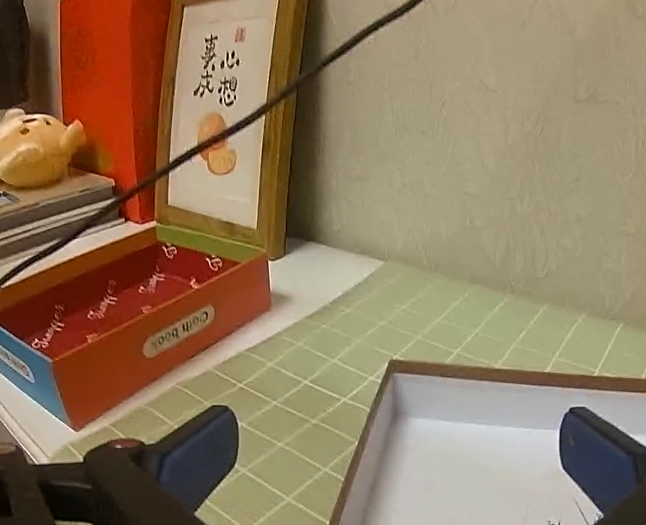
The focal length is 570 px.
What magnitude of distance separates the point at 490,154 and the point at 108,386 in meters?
0.415

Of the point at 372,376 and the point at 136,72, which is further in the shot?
the point at 136,72

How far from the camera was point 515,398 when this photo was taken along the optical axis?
1.152 feet

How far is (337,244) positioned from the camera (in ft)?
2.339

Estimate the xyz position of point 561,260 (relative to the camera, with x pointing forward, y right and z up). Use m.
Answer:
(0.531, 0.236, 0.002)

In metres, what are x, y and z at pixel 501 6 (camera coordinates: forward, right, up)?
(0.492, 0.166, 0.251)

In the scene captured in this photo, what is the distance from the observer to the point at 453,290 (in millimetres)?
552

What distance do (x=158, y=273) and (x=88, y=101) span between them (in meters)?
0.383

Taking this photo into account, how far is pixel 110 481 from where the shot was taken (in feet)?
0.274

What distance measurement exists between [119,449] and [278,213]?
1.854 feet

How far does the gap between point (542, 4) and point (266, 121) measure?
329mm

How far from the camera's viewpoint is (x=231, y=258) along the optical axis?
0.557 meters

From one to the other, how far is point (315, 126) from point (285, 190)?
0.094m

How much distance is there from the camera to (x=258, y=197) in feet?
2.178

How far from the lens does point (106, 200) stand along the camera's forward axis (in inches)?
31.60

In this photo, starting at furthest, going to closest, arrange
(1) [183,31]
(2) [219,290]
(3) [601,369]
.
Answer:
(1) [183,31]
(2) [219,290]
(3) [601,369]

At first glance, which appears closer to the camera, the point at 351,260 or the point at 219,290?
the point at 219,290

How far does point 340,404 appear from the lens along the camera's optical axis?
1.308ft

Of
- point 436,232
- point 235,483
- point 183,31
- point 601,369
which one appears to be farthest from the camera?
point 183,31

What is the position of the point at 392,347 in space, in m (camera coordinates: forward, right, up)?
(0.466, 0.057, -0.071)

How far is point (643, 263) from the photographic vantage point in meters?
0.475

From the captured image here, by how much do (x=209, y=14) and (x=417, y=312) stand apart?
0.473 m

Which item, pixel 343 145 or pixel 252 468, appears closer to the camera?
pixel 252 468
